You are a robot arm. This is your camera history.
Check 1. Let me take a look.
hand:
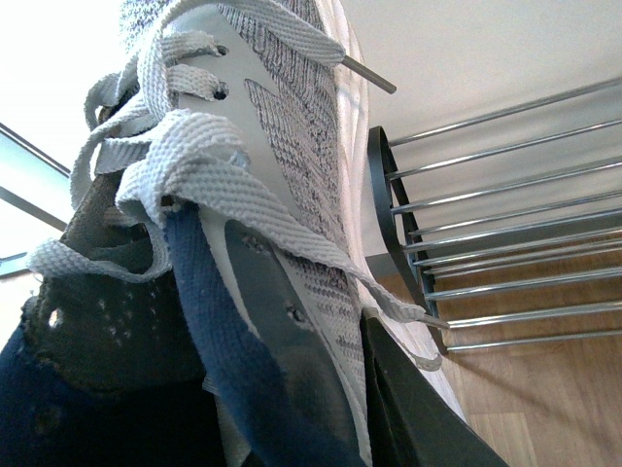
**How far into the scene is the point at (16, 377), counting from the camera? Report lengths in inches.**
2.7 inches

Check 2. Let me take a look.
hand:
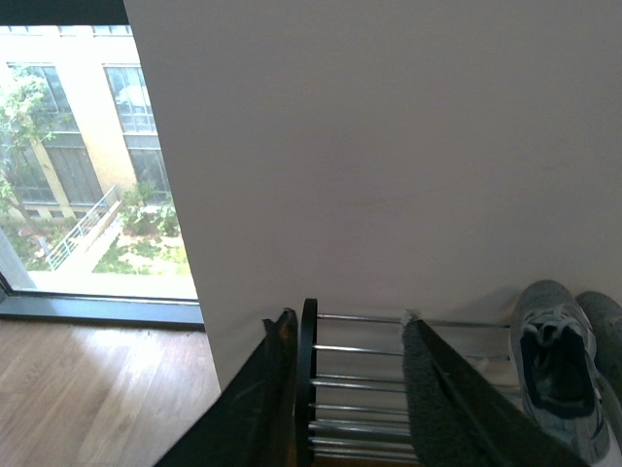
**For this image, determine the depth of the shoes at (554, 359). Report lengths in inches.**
17.9 inches

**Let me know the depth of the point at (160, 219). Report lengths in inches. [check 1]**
2.5 inches

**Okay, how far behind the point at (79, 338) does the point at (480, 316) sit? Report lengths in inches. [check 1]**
27.8 inches

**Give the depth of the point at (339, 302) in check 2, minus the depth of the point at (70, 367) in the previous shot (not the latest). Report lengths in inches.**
21.2 inches

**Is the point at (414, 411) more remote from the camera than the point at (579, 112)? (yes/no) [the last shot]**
no

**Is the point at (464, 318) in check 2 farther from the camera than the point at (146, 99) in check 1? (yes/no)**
yes

